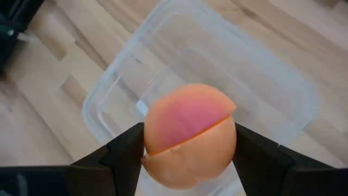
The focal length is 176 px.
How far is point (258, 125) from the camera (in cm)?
21.7
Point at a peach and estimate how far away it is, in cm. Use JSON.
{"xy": [189, 135], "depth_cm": 7.9}
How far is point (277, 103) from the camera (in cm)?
21.3
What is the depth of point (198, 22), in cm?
24.3
